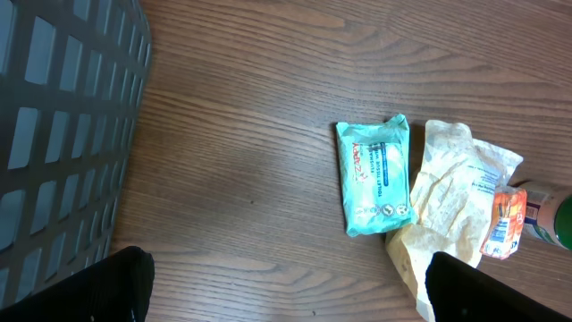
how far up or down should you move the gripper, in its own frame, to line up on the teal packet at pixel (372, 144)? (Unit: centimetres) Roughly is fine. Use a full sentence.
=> The gripper's vertical error to the teal packet at pixel (372, 144), expressed in its own frame, is 5 centimeters down.
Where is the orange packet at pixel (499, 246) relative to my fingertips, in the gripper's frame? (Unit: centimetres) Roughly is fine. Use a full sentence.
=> The hand-frame displacement from the fingertips to the orange packet at pixel (499, 246) is 23 centimeters to the right, 15 centimeters down and 17 centimeters forward.
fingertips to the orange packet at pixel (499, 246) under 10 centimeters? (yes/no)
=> No
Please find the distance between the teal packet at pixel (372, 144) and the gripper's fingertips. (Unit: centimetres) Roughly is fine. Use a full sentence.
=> The teal packet at pixel (372, 144) is located 23 centimeters from the end effector's fingertips.
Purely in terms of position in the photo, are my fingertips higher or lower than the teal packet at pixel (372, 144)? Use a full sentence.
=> The fingertips are lower in the photo.
